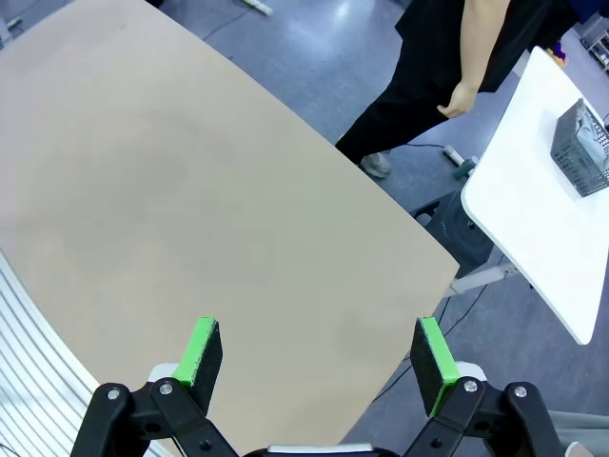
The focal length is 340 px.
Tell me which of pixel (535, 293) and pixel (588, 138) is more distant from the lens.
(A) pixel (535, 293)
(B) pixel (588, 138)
(A) pixel (535, 293)
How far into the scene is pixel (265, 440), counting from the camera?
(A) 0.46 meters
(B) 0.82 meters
(A) 0.46 meters
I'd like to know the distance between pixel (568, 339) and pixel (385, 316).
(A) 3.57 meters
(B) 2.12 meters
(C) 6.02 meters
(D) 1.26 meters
(B) 2.12 meters
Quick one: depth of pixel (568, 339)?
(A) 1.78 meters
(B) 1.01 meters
(A) 1.78 meters
